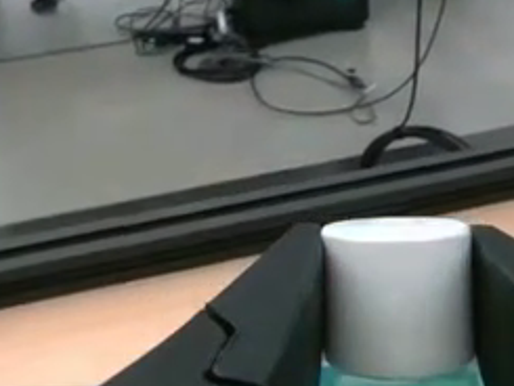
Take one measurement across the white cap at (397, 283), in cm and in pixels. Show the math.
True span ≈ 2.3 cm
Endpoints: (396, 218), (399, 378)
Apparent span = sqrt((399 - 396)^2 + (378 - 218)^2) = 160 px
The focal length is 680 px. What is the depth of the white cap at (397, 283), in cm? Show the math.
Depth = focal length * true span / apparent span = 680 * 2.3 / 160 = 9.8 cm
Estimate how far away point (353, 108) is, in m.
2.023
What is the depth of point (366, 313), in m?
0.094
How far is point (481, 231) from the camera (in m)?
0.103
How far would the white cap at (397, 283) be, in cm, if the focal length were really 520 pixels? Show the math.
Depth = focal length * true span / apparent span = 520 * 2.3 / 160 = 7.5 cm
